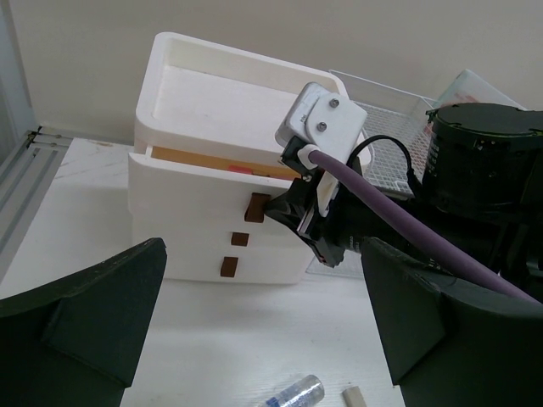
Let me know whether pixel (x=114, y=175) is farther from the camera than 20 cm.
yep

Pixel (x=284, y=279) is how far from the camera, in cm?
53.2 cm

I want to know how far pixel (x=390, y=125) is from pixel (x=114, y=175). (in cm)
57.8 cm

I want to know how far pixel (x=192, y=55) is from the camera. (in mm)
437 mm

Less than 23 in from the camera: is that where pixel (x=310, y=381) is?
yep

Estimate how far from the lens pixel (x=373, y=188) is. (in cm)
12.8 cm

